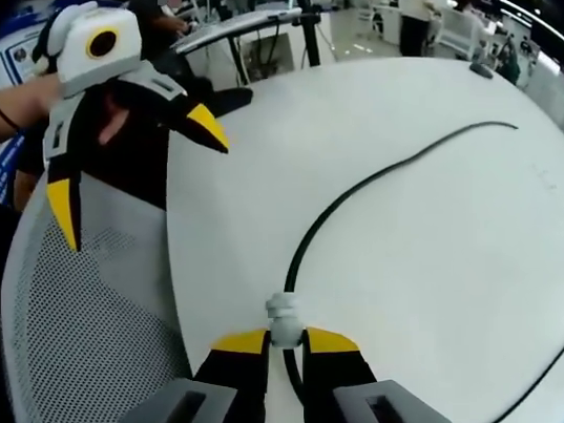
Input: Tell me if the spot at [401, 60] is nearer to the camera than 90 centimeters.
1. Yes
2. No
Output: 1
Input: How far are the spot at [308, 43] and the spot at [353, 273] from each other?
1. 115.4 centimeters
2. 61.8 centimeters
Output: 2
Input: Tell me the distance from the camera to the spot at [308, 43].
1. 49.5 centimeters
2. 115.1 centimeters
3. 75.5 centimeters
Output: 1
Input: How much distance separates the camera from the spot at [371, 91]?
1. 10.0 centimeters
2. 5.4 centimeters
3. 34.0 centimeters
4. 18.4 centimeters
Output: 3
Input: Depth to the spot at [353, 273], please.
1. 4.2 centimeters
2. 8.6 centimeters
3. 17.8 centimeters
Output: 3
